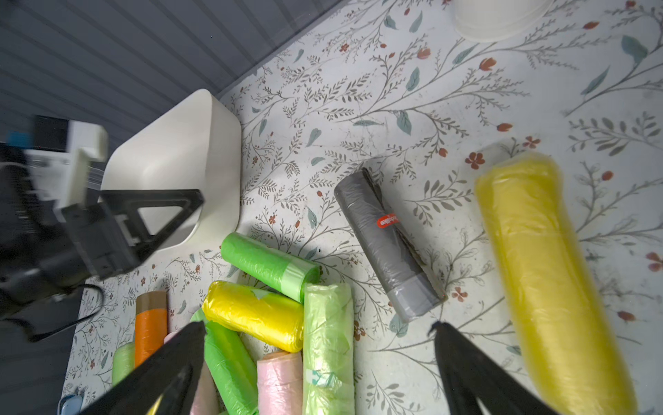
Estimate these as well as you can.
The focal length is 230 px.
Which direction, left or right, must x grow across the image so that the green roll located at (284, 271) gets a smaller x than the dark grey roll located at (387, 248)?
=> right
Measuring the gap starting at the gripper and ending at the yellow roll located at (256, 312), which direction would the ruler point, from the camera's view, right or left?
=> left
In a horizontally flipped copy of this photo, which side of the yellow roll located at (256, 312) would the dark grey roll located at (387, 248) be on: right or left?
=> left
